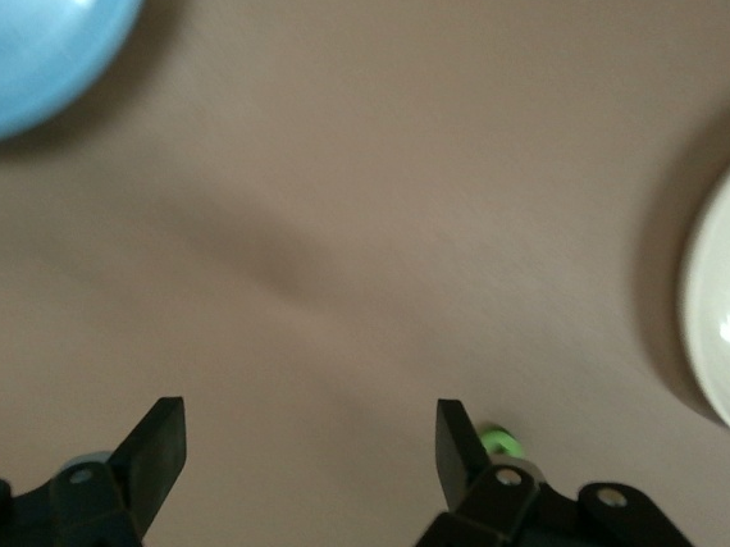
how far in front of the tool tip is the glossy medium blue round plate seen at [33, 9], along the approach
0.067 meters
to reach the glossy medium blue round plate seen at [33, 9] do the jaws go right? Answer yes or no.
no
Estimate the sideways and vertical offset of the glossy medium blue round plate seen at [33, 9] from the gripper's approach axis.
left: 0.125 meters and up: 0.161 meters
